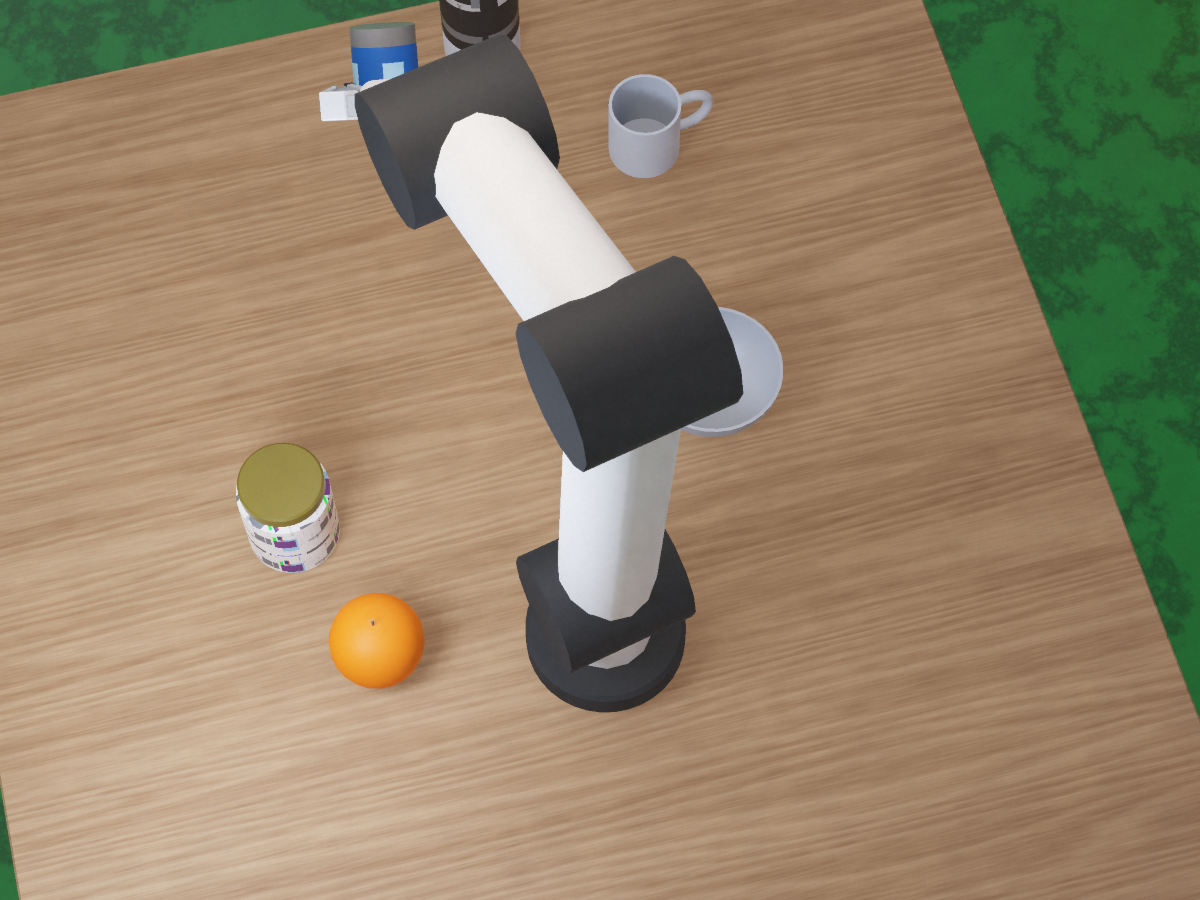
As the crow flies, the jar @ (287,507) to the mug @ (649,124) is 0.57 metres.
Comparing the jar @ (287,507) with the point at (547,381), the object at greater depth is the jar @ (287,507).
The depth at the mug @ (649,124) is 2.43 metres.
The actual distance between the point at (545,693) and the point at (115,652) is close to 0.38 metres.
From the lens, the point at (545,693) is about 2.18 metres away.
The depth of the point at (441,865) is 2.12 metres.
